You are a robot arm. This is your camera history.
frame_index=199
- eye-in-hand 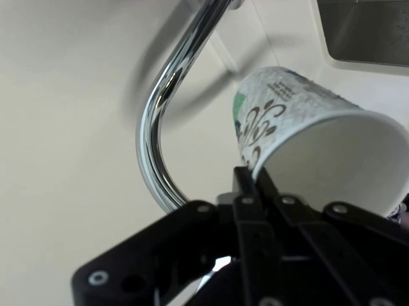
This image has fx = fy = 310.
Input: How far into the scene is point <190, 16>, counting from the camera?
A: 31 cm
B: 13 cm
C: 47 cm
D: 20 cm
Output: C
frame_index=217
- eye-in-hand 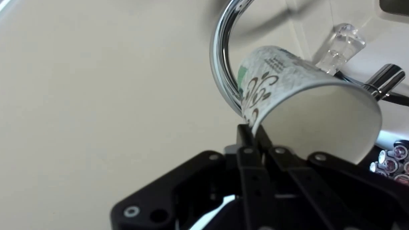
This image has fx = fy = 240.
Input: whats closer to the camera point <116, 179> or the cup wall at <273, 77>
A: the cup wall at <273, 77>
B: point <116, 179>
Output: A
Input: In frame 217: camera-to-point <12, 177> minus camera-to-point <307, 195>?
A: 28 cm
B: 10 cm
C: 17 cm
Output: A
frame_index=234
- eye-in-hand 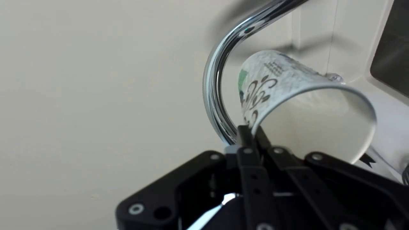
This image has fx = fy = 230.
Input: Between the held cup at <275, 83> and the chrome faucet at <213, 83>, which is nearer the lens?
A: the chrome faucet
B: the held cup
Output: B
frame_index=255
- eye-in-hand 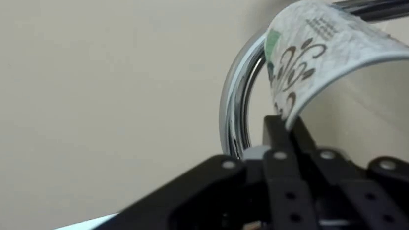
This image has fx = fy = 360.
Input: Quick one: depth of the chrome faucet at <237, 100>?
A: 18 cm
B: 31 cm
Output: B
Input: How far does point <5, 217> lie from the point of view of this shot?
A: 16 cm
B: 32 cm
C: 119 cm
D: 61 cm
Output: D
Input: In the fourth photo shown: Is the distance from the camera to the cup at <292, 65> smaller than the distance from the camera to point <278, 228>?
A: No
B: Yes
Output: A
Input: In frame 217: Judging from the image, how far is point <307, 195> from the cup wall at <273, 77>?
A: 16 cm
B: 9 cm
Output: B
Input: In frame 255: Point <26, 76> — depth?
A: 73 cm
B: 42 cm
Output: B
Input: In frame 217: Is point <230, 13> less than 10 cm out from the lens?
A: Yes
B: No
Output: B
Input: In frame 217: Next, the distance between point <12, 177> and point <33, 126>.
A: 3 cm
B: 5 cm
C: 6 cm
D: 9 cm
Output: D
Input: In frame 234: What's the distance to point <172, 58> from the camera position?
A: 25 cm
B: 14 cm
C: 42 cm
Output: C
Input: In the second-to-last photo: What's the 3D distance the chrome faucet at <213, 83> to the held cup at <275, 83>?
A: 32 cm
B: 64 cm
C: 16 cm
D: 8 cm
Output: C
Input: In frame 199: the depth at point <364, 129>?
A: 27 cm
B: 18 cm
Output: B
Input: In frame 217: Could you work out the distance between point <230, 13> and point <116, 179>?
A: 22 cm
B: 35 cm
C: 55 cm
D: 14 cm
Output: B
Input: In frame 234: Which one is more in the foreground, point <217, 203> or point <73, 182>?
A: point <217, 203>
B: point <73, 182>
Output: A
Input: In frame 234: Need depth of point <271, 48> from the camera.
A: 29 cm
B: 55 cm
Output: B
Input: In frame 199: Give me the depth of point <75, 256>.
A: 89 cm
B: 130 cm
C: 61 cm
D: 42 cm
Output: D
